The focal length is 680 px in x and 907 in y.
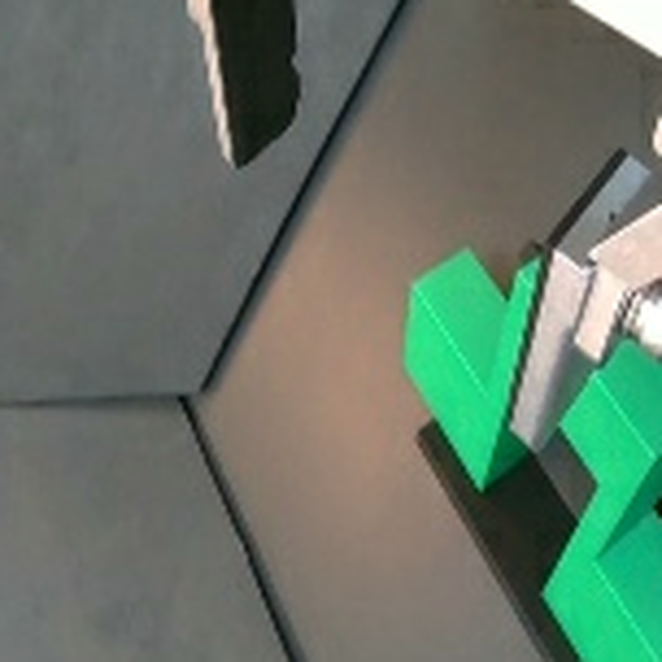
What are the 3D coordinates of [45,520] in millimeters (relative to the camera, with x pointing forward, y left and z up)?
(442, 186, -93)

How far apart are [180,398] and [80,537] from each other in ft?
0.322

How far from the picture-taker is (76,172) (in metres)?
0.420

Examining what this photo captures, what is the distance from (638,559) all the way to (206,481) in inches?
11.28

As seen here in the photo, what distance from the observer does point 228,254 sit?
0.425 m

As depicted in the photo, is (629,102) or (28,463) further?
(28,463)

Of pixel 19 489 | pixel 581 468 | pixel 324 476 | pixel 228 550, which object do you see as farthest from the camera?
pixel 19 489

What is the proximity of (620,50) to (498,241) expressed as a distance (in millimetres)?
81

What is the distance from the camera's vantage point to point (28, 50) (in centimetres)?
40.0

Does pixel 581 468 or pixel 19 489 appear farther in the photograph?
pixel 19 489

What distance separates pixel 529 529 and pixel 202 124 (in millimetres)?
249

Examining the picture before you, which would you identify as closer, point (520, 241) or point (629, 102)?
point (629, 102)

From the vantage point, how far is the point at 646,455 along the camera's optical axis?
0.622 feet

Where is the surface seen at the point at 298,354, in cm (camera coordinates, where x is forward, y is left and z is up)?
(41.0, 1.9, -1.1)

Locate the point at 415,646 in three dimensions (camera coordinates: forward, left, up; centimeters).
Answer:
(34.4, -4.4, -12.3)

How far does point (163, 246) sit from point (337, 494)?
0.160 m

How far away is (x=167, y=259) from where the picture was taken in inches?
16.97

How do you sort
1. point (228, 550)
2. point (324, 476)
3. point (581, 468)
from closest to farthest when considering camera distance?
1. point (581, 468)
2. point (324, 476)
3. point (228, 550)

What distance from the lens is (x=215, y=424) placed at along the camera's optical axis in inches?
18.01

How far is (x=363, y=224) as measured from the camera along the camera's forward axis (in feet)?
1.253

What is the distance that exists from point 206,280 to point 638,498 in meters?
0.291

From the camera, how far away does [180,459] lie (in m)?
0.454

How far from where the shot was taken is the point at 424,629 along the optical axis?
13.43 inches
